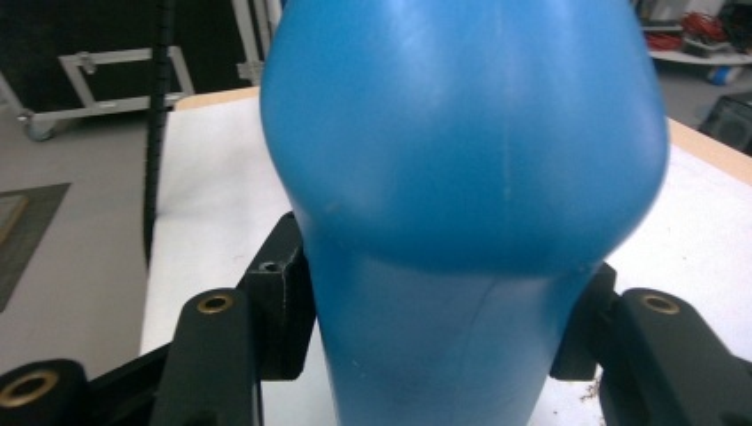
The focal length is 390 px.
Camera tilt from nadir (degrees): 49
